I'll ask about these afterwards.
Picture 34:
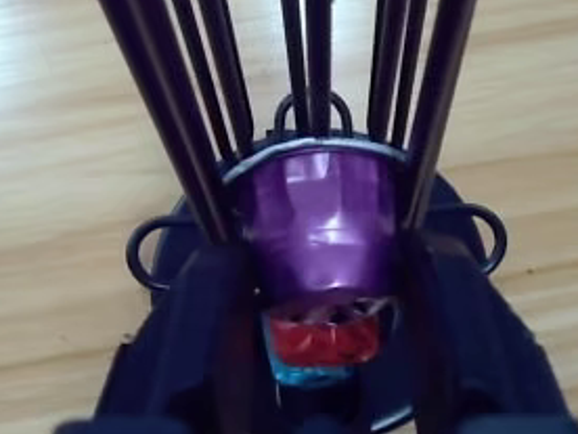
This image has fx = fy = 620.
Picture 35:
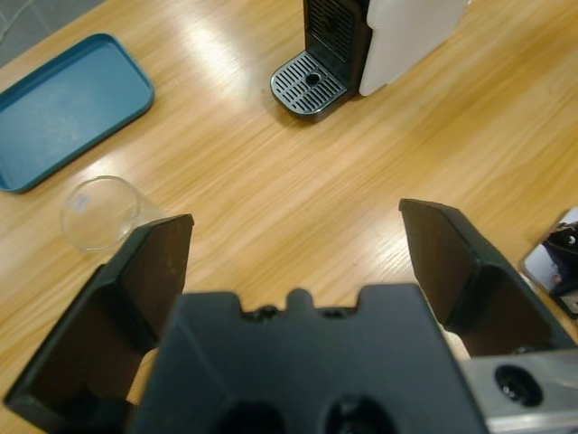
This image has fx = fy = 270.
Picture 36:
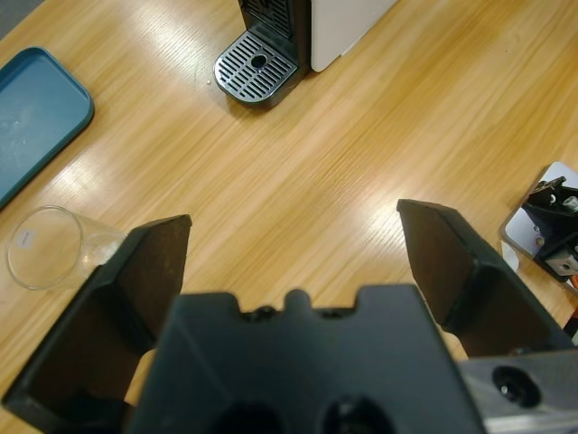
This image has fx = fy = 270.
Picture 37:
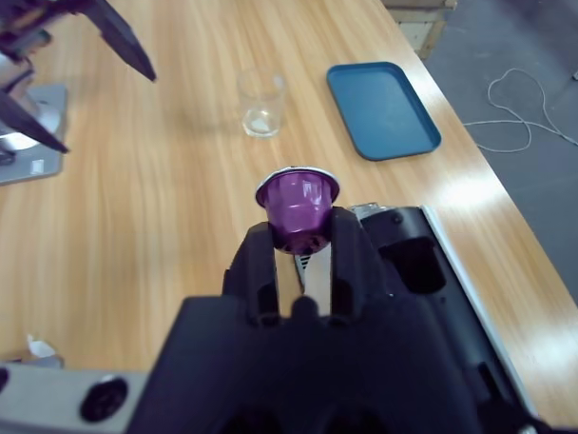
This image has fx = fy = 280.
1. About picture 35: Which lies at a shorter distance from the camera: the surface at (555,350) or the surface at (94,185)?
The surface at (555,350), by the look of it.
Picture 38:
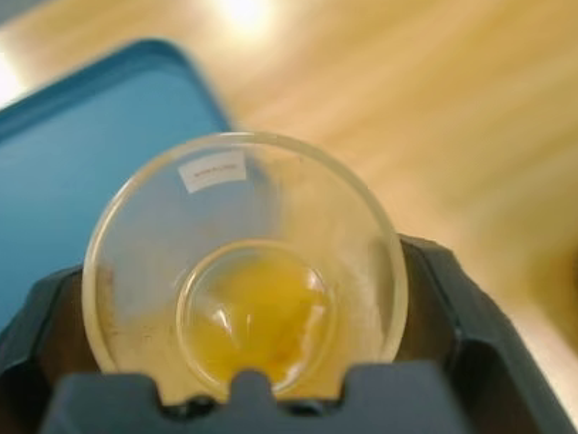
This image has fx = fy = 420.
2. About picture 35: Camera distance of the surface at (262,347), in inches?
I'd say 1.9 inches.
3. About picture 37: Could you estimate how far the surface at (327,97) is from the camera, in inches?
It's 22.3 inches away.
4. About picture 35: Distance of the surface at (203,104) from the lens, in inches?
Close to 14.2 inches.
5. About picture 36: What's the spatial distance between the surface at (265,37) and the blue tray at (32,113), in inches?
About 12.4 inches.
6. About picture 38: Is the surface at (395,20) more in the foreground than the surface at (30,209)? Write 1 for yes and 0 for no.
0
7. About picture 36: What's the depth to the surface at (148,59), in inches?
The camera is 13.6 inches from the surface at (148,59).
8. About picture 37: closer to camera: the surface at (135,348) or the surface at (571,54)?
The surface at (135,348) is nearer the lens.
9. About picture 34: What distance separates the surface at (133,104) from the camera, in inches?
It's roughly 9.7 inches from the lens.
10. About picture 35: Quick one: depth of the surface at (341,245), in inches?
Roughly 12.2 inches.
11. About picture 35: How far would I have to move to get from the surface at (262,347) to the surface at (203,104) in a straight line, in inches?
Around 15.3 inches.
